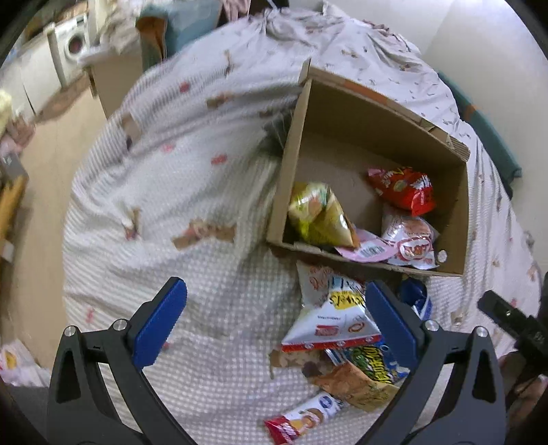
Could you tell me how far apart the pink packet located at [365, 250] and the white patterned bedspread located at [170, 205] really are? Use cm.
23.2 cm.
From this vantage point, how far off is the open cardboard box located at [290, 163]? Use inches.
7.5 in.
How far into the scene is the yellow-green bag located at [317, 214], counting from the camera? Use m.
0.215 m.
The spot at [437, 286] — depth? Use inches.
10.3 in.
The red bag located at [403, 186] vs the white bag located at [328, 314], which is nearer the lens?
The white bag.
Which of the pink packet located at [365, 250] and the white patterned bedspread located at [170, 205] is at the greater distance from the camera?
The white patterned bedspread.
